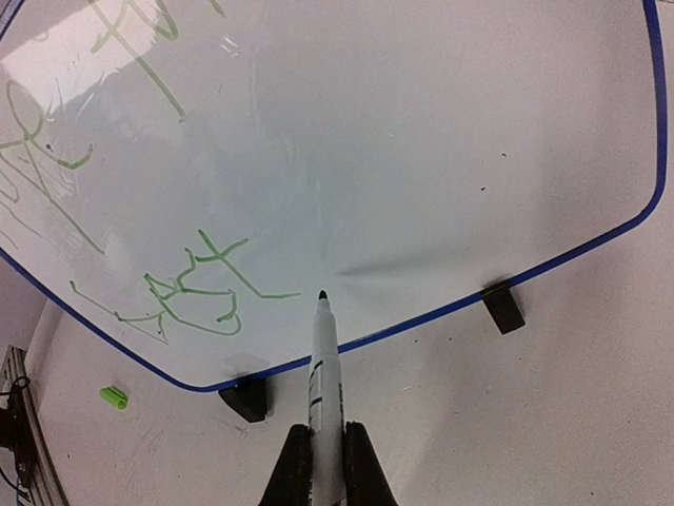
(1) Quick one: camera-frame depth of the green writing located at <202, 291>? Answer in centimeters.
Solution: 15.5 centimeters, roughly.
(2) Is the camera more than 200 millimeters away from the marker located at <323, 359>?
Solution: no
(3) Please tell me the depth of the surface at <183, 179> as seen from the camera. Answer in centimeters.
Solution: It's roughly 11.8 centimeters from the lens.
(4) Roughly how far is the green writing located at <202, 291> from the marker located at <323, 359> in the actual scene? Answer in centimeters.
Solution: ~7.4 centimeters
